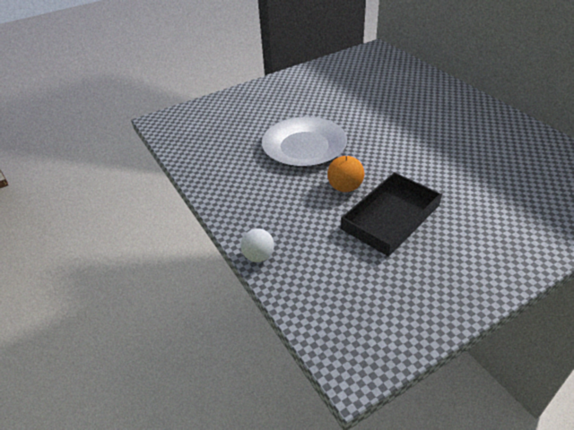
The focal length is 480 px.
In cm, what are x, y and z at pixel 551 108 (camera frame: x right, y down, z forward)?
(58.6, -23.6, 105.7)

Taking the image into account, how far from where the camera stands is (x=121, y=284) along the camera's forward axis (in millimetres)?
2023

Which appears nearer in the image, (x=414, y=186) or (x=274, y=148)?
(x=414, y=186)

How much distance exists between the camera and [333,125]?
109.1cm

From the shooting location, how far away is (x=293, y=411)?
1.587 meters

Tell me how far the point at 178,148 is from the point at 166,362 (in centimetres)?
97.4

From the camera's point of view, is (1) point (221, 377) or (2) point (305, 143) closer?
(2) point (305, 143)

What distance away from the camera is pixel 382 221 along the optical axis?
87.6 cm

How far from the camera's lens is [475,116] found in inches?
44.13

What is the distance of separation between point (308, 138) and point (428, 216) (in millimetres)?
342

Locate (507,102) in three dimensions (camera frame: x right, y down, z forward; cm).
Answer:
(53.1, -27.2, 115.0)

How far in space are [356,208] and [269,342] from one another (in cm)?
104.9

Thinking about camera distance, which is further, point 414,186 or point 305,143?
point 305,143

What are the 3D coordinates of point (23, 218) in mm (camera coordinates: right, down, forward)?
(-1306, 16, 2364)

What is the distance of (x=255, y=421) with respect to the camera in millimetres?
1569

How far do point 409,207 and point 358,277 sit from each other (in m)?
0.198

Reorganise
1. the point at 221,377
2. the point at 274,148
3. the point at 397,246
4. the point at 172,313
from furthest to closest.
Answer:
the point at 172,313, the point at 221,377, the point at 274,148, the point at 397,246

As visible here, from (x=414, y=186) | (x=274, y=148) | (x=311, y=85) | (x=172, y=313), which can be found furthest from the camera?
(x=172, y=313)

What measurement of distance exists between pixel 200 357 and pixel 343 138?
1.079m

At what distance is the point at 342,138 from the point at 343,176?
7.17 inches

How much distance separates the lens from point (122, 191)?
2.479 metres

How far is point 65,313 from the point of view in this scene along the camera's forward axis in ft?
6.328

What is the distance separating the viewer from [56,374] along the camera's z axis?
173.2 centimetres
